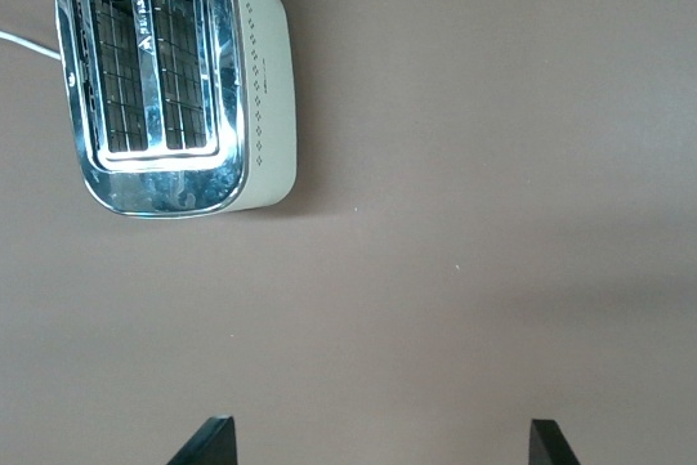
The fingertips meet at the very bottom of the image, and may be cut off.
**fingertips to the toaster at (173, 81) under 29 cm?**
No.

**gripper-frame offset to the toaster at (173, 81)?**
Left: 20.4 cm, then up: 19.6 cm, then forward: 29.5 cm.

